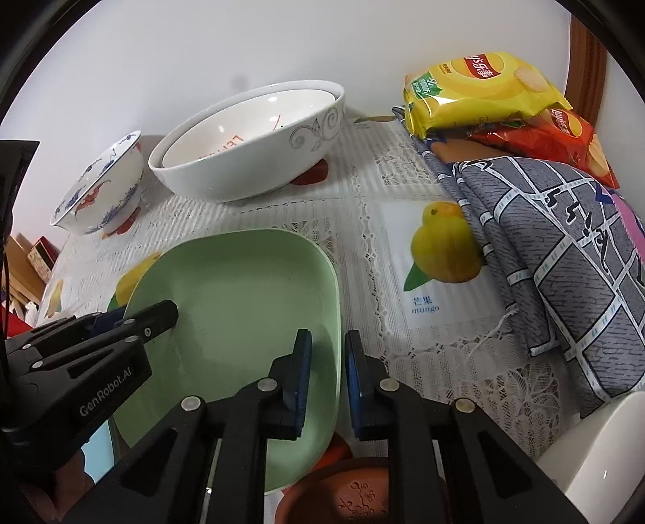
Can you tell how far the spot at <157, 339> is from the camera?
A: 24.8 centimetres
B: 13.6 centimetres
B
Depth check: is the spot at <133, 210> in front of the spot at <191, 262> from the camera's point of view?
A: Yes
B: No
B
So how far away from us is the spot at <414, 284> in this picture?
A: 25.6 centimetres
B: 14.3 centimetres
B
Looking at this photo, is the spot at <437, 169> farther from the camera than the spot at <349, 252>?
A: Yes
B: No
A
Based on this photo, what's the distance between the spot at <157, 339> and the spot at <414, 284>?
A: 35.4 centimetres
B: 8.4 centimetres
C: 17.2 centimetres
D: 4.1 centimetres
C
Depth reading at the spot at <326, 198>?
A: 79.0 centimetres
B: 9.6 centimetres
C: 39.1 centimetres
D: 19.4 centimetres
D
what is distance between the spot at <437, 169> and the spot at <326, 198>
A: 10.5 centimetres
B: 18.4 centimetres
A
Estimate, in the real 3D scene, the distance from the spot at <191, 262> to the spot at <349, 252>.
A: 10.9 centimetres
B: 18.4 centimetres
A
